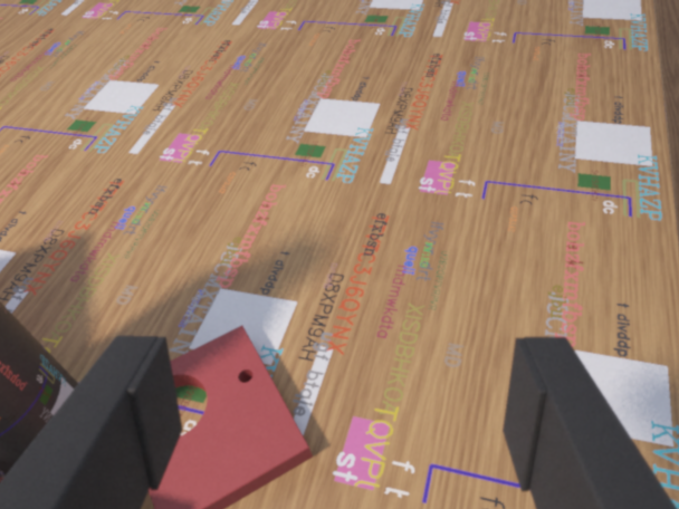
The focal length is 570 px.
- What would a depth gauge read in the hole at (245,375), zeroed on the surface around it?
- 1.0cm
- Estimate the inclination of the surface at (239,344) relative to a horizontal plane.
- 0°
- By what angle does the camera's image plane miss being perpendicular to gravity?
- 42°
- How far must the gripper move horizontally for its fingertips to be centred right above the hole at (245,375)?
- 12.6cm
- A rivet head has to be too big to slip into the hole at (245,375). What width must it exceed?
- 0.8cm
